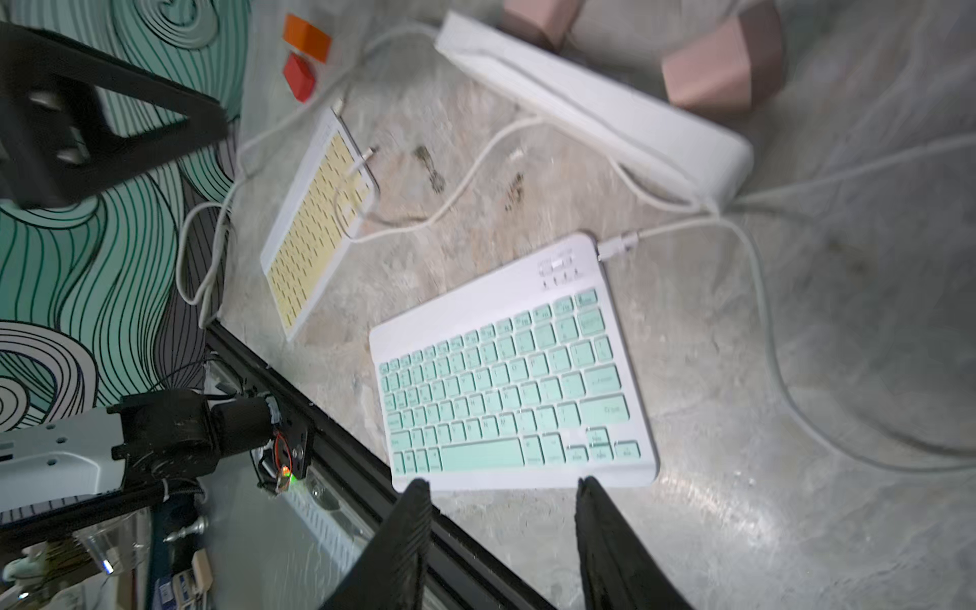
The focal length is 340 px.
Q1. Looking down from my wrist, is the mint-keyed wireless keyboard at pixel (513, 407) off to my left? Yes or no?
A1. No.

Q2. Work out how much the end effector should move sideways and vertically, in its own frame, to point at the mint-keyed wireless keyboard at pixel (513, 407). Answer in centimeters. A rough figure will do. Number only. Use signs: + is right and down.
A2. [1, 9]

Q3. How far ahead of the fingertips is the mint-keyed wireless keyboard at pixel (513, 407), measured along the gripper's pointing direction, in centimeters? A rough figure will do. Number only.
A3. 13

